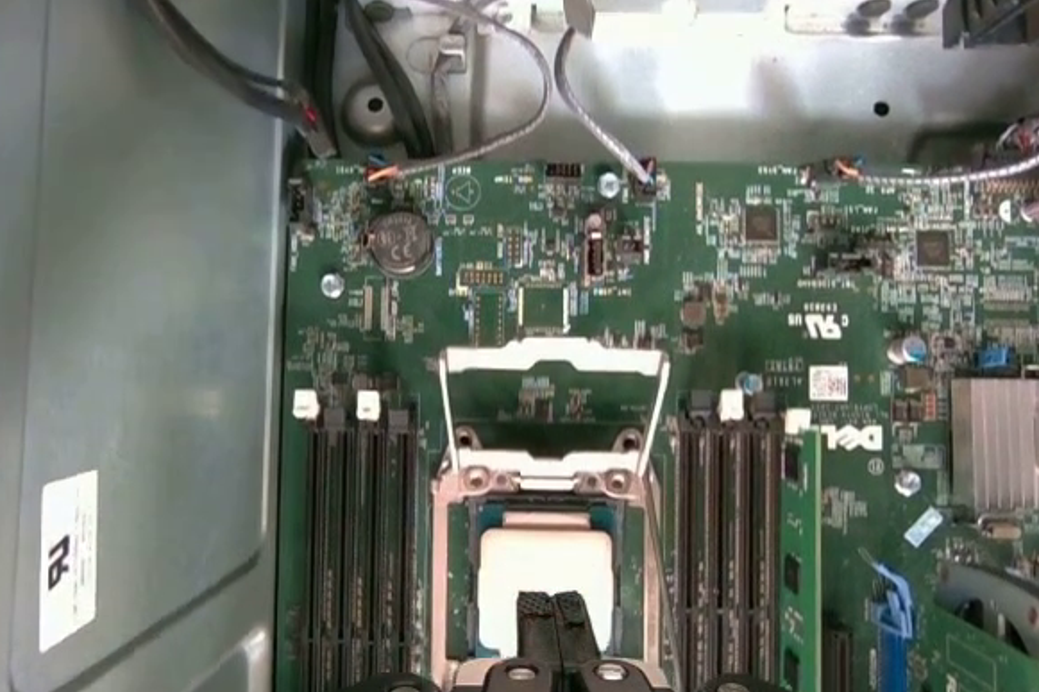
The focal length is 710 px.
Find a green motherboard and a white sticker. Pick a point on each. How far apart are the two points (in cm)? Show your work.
Green motherboard: pixel (853, 333), depth ≈ 23.8 cm
White sticker: pixel (70, 497), depth ≈ 13.5 cm
Offset across the image ≈ 20.4 cm
Depth offset = 23.8 - 13.5 = 10.3 cm
Distance = √(offset across the image² + depth offset²) = √(20.4² + 10.3²) = 22.9 cm
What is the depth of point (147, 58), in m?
0.16
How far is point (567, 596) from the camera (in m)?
0.14
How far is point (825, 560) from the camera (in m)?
0.23
